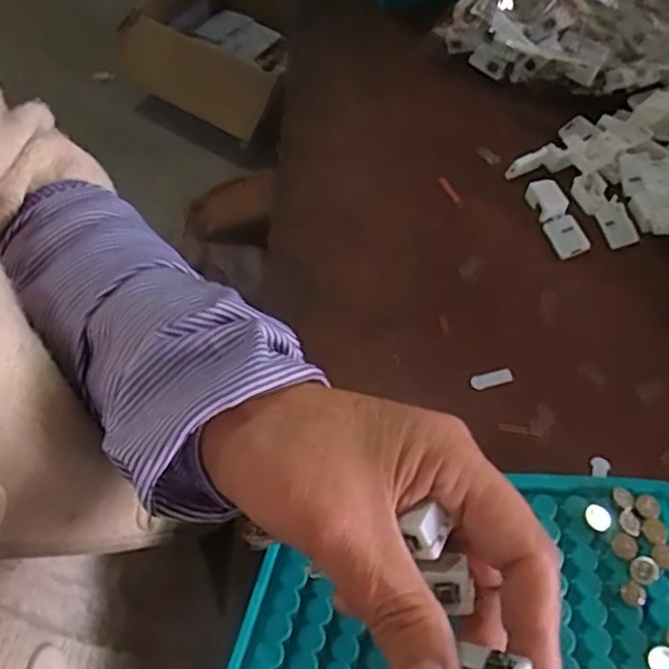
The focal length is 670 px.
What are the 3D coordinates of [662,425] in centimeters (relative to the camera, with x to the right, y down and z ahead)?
(17.8, 4.9, 36.7)

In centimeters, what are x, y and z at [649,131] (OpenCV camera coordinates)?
(21.2, -13.7, 45.5)

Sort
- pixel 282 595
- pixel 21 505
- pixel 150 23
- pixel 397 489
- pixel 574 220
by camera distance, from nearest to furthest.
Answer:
1. pixel 397 489
2. pixel 21 505
3. pixel 282 595
4. pixel 574 220
5. pixel 150 23

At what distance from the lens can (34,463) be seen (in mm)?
253

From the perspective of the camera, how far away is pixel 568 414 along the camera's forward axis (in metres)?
0.367

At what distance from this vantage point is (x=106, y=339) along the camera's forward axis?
0.866 ft

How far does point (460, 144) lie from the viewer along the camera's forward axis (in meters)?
0.474

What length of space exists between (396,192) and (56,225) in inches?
8.66

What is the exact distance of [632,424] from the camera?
1.203ft

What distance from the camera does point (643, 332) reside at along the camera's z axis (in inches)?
15.63

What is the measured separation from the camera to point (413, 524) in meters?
0.213

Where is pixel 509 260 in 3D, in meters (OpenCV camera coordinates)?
(0.110, -0.047, 0.423)

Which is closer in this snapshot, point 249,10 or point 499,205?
point 499,205

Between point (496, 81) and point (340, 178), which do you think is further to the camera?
point (496, 81)

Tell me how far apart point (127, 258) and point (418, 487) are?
0.163 meters

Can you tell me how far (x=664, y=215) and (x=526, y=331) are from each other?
12.6 centimetres

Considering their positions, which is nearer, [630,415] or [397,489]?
[397,489]

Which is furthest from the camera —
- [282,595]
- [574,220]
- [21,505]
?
[574,220]

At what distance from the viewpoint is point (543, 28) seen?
1.501ft

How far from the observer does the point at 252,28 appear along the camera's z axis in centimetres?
163.5

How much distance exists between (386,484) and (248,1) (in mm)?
1647

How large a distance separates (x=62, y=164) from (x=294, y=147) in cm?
16.4

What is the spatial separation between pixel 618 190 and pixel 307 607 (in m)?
0.327
